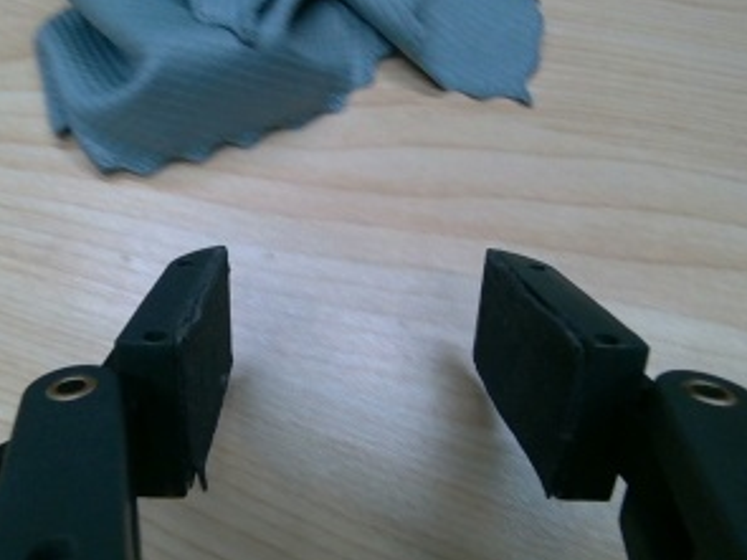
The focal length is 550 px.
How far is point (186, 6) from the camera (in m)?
0.134
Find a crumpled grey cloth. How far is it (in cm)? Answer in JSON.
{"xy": [257, 57], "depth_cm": 13.1}
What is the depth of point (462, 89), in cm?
15.5
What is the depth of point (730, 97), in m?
0.153
